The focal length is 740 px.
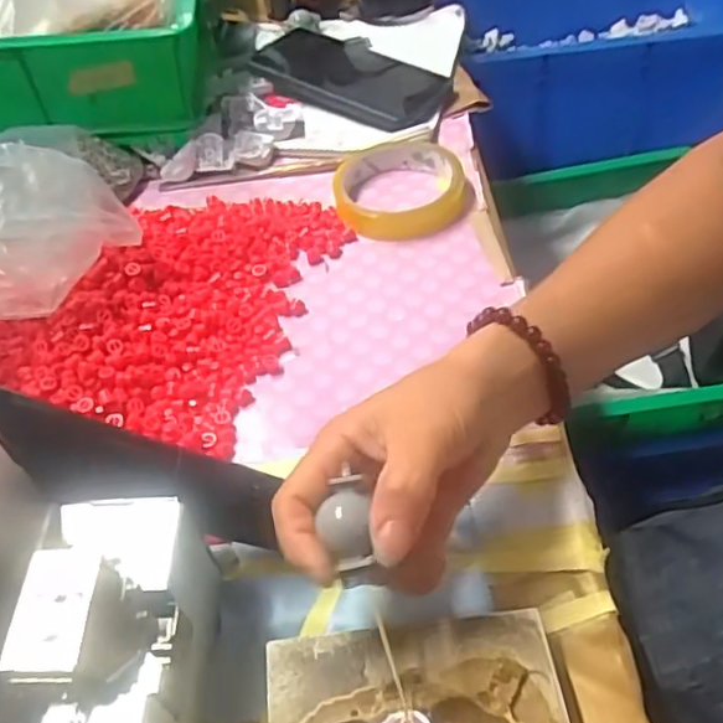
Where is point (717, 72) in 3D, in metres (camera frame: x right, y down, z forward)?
(0.466, -0.378, 1.020)

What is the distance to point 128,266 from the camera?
18.71 inches

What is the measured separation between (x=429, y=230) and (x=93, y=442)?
0.288 metres

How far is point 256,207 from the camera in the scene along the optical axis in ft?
1.771

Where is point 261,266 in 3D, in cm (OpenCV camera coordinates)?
(-6.9, -6.4, 50.0)

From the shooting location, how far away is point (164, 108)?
1.905 feet

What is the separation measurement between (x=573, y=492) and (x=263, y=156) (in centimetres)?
36.2

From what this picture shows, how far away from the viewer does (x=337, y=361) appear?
44.5cm

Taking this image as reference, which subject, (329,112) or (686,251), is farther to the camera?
(329,112)

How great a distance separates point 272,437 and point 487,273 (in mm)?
178

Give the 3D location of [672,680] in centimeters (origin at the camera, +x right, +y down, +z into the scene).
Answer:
(14.7, 15.1, 34.9)

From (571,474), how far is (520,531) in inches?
1.66

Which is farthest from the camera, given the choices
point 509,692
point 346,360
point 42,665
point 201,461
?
point 346,360

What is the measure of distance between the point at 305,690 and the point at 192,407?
18.5 centimetres

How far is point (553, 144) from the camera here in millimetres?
1029

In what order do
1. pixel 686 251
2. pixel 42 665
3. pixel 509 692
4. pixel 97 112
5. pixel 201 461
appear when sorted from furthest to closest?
pixel 97 112, pixel 686 251, pixel 201 461, pixel 509 692, pixel 42 665

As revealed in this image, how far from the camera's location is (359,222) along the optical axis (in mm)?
509

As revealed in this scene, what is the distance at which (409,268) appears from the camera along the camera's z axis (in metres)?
0.491

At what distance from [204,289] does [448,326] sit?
0.160m

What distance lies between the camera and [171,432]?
15.86 inches

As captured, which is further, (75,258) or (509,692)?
(75,258)

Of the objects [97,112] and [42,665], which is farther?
[97,112]

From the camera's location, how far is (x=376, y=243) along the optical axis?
50.7 centimetres
